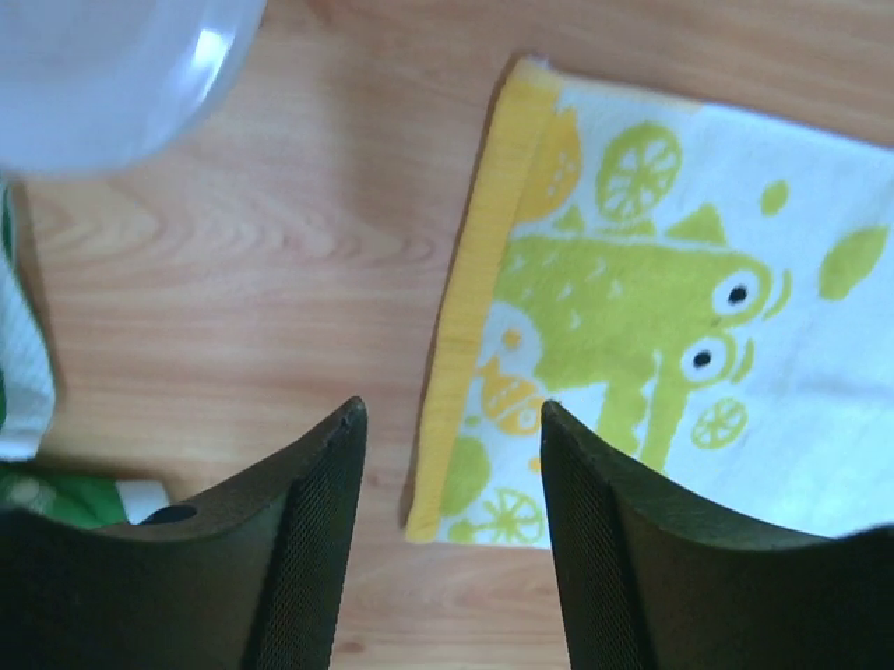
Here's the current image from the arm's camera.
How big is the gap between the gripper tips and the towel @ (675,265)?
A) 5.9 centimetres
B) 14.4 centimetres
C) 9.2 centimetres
B
